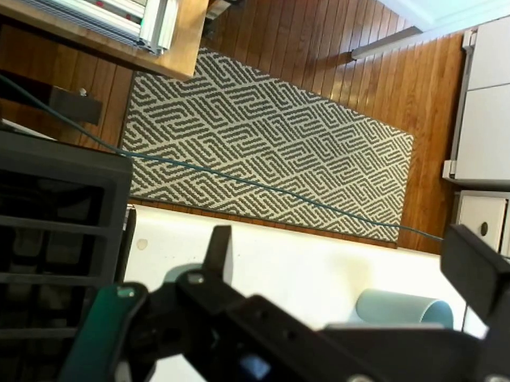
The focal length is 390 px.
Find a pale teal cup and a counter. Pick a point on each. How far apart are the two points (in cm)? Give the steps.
Pale teal cup: pixel (394, 307), depth ≈ 56.7 cm
Counter: pixel (294, 276), depth ≈ 56.3 cm
Gap across the image ≈ 15.3 cm
Depth gap = 56.7 - 56.3 = 0.4 cm
Total distance = sqrt(gap across the image^2 + depth gap^2) = sqrt(15.3^2 + 0.4^2) = 15.3 cm
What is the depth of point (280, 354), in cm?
7.9
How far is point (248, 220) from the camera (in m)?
1.720
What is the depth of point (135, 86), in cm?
138.4
